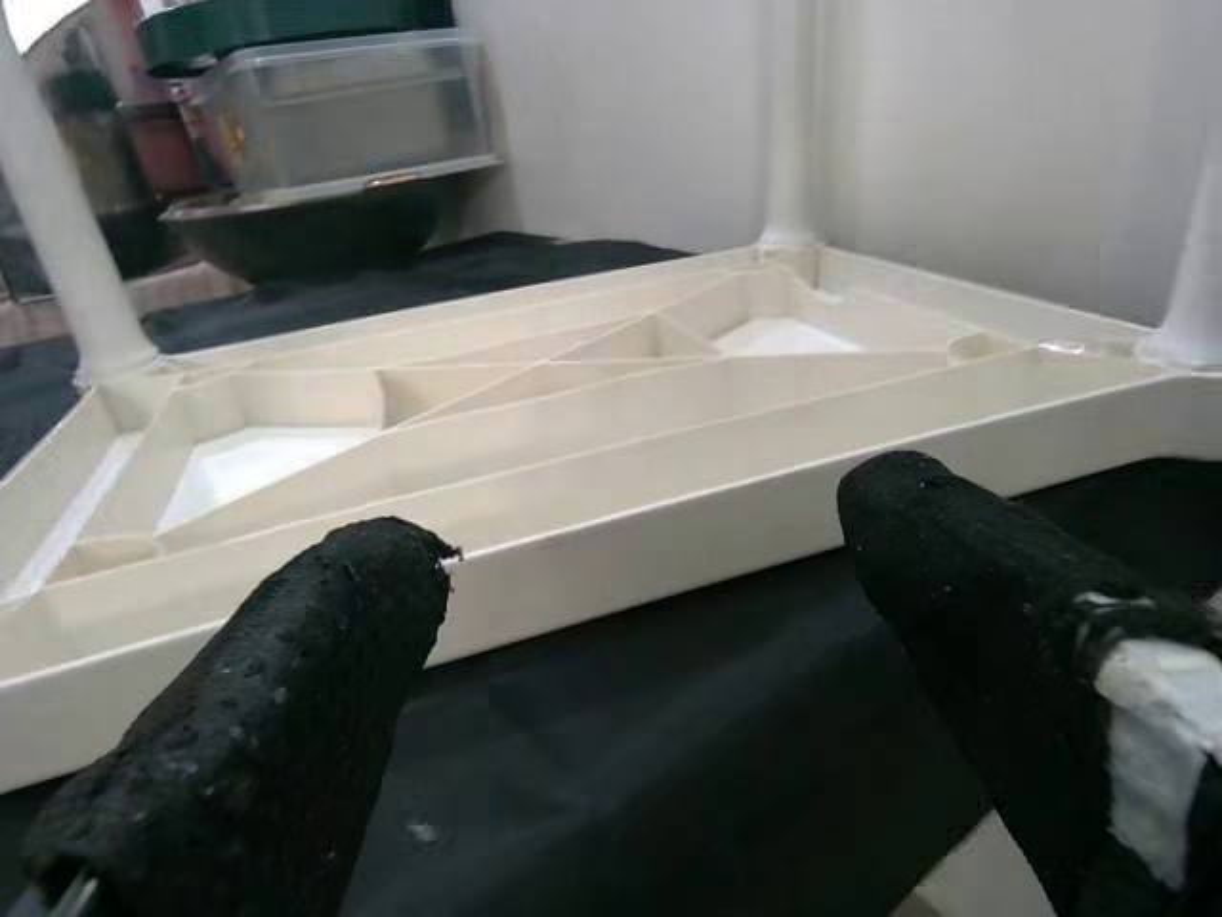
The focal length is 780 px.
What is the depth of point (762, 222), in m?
0.656
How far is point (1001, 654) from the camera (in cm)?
7.0
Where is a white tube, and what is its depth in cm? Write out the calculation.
Pixel: (44, 182)
Opposite edges: (20, 213), (81, 185)
Apparent span = sqrt((81 - 20)^2 + (213 - 185)^2) = 67 px
True span ≈ 3.6 cm
Depth = focal length * true span / apparent span = 780 * 3.6 / 67 = 41.9 cm
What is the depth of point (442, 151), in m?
0.891
